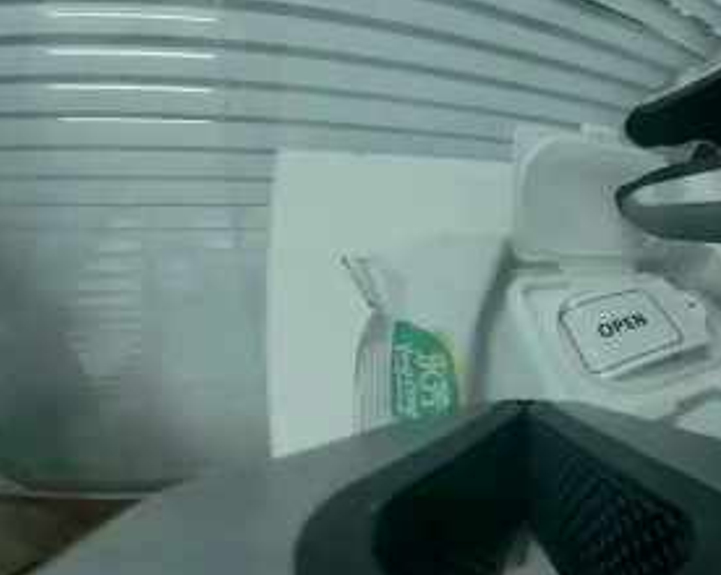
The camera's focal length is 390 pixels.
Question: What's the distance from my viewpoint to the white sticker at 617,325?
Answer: The white sticker at 617,325 sits about 12.6 cm away.

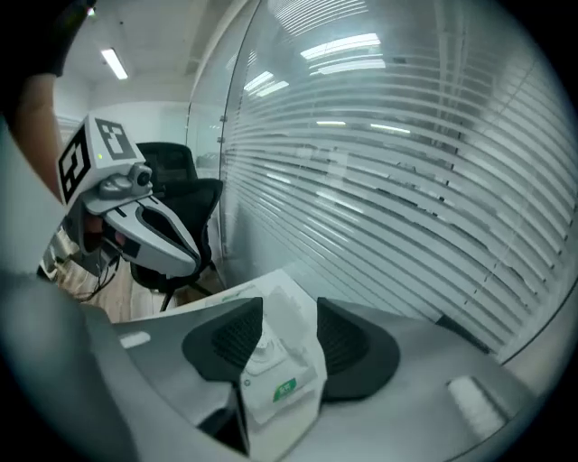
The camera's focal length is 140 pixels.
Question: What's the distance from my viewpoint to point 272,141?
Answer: Point 272,141 sits about 35.0 cm away.

